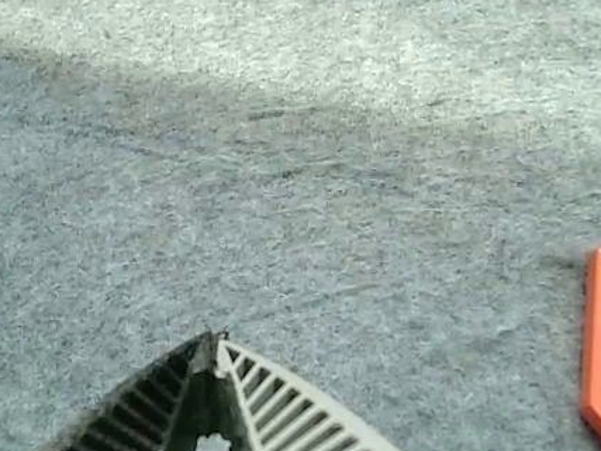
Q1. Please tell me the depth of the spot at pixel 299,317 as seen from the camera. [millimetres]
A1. 194mm from the camera.

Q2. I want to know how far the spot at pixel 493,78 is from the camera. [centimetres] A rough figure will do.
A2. Its depth is about 23cm.

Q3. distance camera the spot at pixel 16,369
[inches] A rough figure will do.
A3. Close to 7in.

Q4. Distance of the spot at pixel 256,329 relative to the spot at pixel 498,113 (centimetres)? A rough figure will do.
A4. The distance is about 11cm.

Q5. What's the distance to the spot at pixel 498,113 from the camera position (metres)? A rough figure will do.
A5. Depth: 0.23m.

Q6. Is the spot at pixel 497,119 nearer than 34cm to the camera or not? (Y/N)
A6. Y

